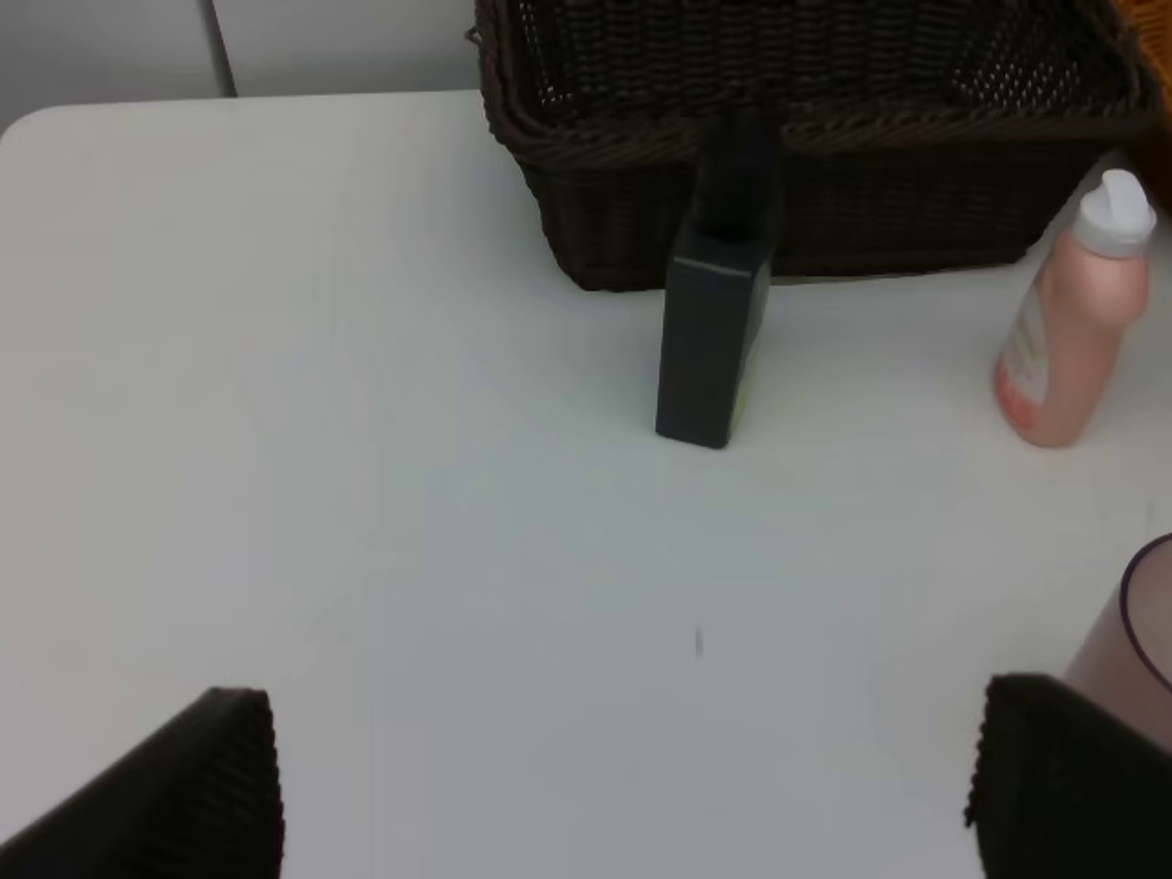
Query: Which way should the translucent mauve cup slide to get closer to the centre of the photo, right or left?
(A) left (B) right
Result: (A) left
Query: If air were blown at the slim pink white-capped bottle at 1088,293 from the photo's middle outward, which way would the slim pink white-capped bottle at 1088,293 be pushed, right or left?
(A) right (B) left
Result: (A) right
